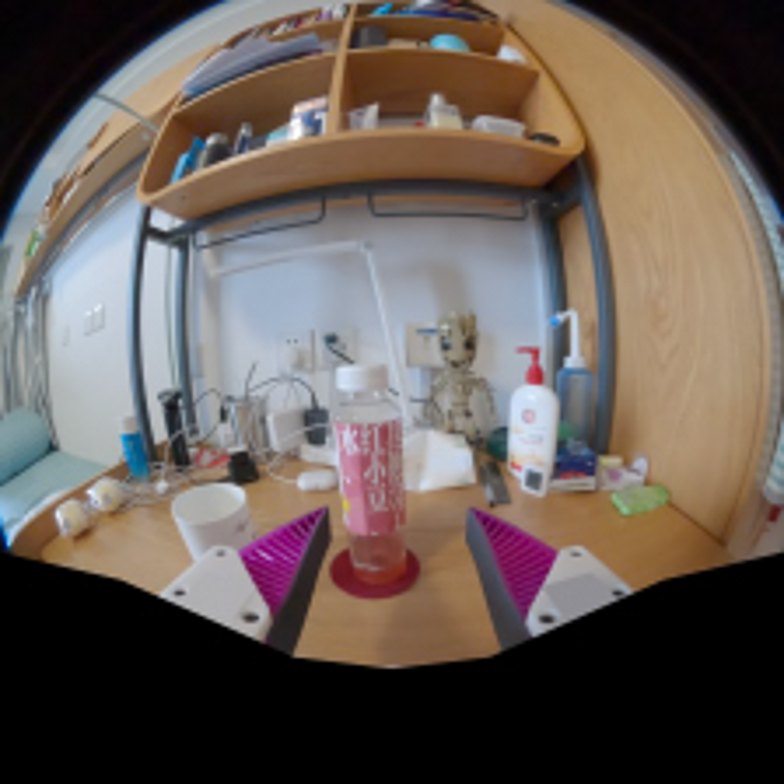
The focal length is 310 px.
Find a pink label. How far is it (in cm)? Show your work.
Pixel: (369, 456)
Opposite edges: (339, 480), (399, 477)
Apparent span = √((399 − 339)² + (480 − 477)²) = 60 px
Physical span ≈ 4.4 cm
Distance = focal length × physical span ÷ apparent span = 310 × 4.4 ÷ 60 = 22.7 cm
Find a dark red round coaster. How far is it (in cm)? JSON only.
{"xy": [341, 568], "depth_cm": 26.1}
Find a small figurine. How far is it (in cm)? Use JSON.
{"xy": [460, 337], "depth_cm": 45.3}
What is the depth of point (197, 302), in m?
0.599
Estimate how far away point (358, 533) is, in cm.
22.5
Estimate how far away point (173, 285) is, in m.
0.570
